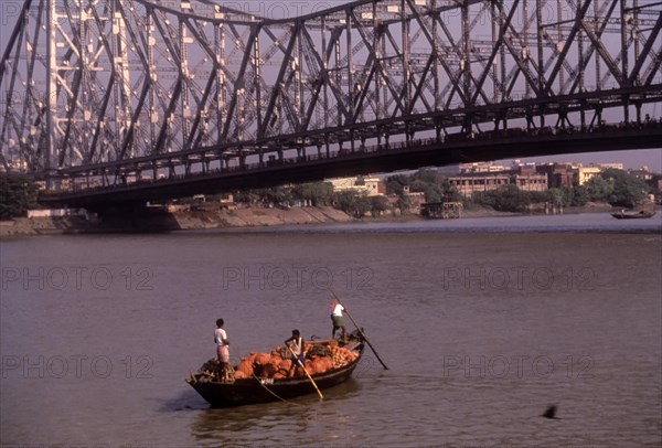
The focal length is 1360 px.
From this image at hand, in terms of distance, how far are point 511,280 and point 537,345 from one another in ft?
48.2

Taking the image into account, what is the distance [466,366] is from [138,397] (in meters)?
6.17

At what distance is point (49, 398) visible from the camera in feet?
80.4

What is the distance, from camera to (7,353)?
3031cm

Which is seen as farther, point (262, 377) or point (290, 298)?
point (290, 298)

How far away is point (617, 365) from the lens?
25172 mm

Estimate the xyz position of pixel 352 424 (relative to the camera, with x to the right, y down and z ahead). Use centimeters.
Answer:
(34, 318, 2164)

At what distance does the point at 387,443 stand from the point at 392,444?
112 millimetres

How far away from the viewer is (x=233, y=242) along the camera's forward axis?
75750 mm

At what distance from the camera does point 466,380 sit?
2439 cm

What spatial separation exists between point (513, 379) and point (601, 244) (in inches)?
1460

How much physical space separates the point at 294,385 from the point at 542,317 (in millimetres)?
10978

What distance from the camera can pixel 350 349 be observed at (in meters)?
25.8

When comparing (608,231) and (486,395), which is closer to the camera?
(486,395)

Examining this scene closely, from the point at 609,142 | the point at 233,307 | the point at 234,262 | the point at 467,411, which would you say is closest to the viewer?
the point at 467,411

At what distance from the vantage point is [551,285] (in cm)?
4091

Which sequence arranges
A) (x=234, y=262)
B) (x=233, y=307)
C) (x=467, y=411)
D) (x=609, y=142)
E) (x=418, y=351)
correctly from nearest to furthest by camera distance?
(x=467, y=411)
(x=418, y=351)
(x=233, y=307)
(x=234, y=262)
(x=609, y=142)

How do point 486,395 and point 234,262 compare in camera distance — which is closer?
point 486,395

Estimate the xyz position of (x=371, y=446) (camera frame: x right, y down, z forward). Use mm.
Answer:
(596, 3288, 20172)

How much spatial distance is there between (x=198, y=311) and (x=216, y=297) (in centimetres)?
373

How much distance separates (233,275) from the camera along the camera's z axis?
1944 inches

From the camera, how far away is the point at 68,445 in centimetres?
2112

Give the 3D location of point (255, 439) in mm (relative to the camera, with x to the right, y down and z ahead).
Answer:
(-1161, 3314, 20953)
